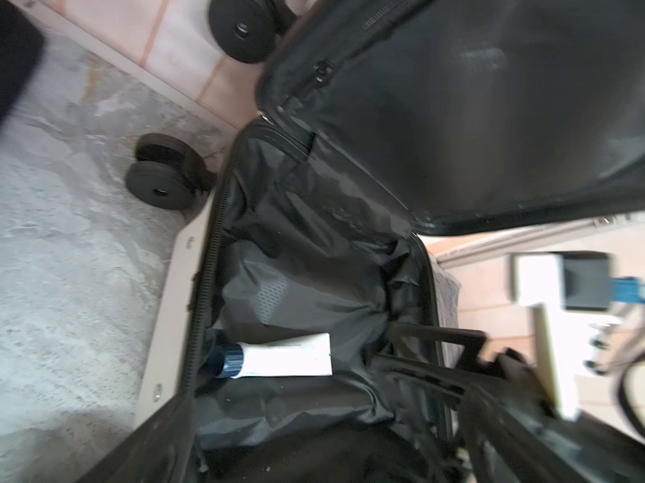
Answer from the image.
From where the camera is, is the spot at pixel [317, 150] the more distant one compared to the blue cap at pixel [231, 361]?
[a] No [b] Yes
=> [b]
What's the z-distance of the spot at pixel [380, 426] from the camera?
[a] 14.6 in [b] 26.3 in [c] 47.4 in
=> [a]
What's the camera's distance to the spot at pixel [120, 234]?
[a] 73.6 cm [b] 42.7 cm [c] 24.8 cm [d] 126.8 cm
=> [c]
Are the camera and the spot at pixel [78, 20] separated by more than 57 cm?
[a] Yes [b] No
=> [b]
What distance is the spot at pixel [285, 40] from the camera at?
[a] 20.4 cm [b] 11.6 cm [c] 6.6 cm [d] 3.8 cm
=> [a]
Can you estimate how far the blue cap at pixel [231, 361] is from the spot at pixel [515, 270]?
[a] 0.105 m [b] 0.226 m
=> [b]
